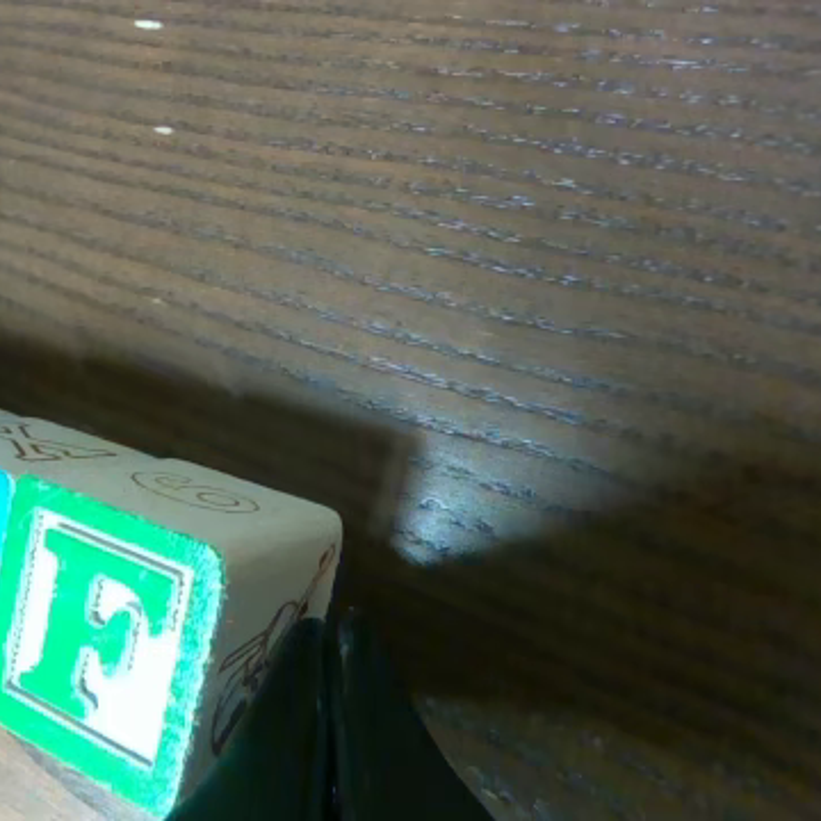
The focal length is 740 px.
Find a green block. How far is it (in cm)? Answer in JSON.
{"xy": [106, 600], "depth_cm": 7.9}
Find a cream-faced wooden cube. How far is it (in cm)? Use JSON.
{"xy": [167, 559], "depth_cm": 7.6}
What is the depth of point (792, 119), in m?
0.078
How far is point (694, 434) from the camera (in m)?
0.081
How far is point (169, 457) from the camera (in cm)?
11.2
